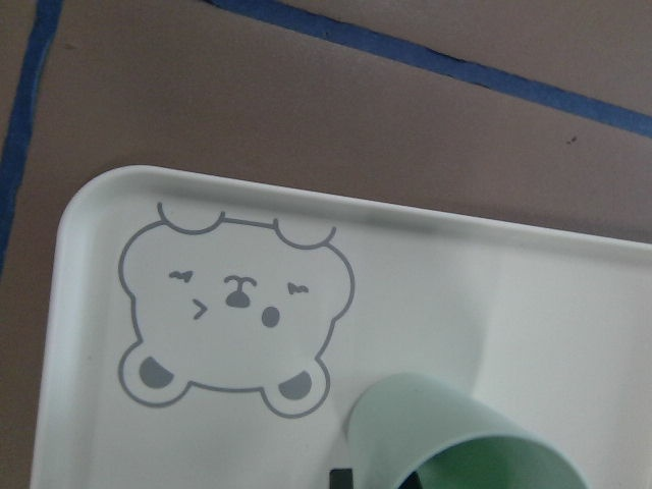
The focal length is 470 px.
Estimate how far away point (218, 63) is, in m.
0.203
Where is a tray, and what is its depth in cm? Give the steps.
Pixel: (227, 313)
Opposite edges: (341, 198), (341, 467)
Span in the image = 467 - 198 = 269 px
Real span ≈ 12.6 cm
Depth = focal length · real span / span in the image = 470 · 12.6 / 269 = 22.0 cm
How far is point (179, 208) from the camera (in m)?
0.202
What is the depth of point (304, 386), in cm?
21.6
